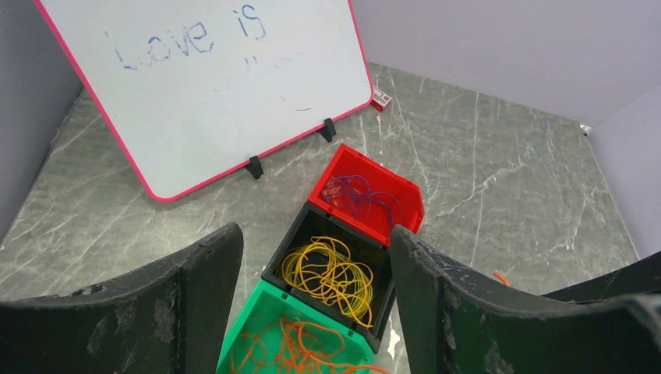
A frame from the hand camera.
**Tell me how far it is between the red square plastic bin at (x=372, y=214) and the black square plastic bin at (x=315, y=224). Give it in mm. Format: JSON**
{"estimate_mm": 134}

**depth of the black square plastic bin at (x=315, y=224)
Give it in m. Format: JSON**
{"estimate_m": 0.47}

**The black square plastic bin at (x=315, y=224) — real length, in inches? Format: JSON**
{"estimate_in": 7}

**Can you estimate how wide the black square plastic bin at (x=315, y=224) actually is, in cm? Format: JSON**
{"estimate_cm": 12}

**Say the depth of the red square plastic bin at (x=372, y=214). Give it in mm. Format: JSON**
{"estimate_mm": 566}

